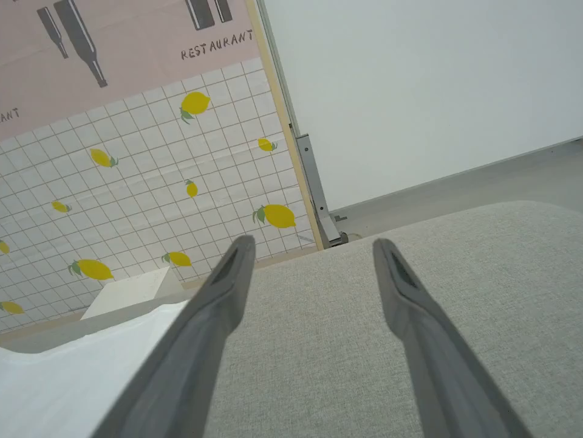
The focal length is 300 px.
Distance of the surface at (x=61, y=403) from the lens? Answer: The distance between the lens and the surface at (x=61, y=403) is 0.283 meters.
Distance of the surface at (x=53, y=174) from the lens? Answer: The distance between the lens and the surface at (x=53, y=174) is 0.803 meters.
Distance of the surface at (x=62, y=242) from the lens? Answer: The distance between the lens and the surface at (x=62, y=242) is 0.895 meters.
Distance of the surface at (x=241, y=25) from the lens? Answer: The distance between the lens and the surface at (x=241, y=25) is 0.677 meters.
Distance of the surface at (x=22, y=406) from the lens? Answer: The distance between the lens and the surface at (x=22, y=406) is 0.292 meters.
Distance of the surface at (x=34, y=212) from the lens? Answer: The distance between the lens and the surface at (x=34, y=212) is 0.847 meters.
